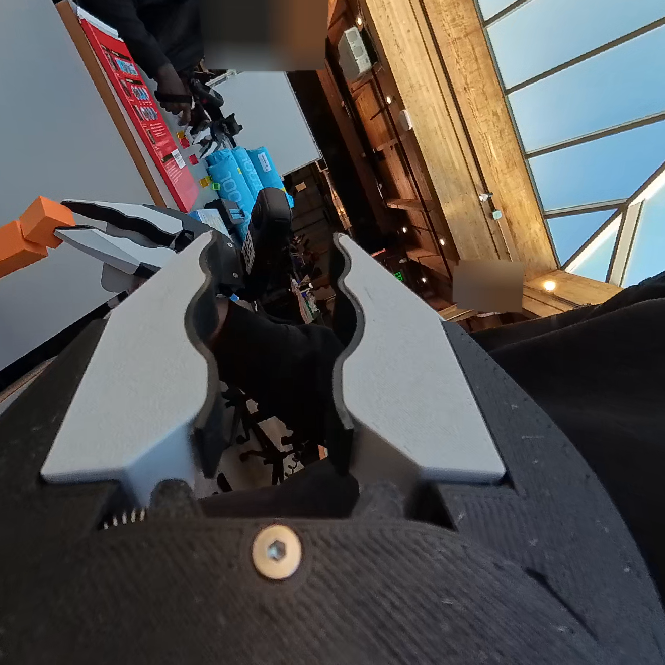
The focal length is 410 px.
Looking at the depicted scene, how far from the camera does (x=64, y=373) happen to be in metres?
0.07

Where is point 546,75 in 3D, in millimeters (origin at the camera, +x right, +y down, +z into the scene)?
(2441, -3033, 4685)

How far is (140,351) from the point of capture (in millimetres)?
81

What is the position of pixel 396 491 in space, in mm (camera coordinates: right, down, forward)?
(9, 23, 67)

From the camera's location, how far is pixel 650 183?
4.60 metres

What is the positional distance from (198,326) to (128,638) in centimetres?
5.9

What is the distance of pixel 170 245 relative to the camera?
0.35 m

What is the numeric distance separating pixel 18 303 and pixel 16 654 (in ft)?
1.32

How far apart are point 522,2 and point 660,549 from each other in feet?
19.75

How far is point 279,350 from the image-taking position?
1.513ft

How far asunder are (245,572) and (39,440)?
41 millimetres

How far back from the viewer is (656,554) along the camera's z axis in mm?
198

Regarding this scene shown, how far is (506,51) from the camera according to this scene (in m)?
4.81

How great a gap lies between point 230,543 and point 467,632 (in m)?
0.03

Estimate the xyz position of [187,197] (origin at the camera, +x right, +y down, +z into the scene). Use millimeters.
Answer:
(-394, -364, 999)

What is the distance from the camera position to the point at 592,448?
24.3 cm

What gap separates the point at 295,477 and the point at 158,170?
821 mm

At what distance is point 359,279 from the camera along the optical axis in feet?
0.36
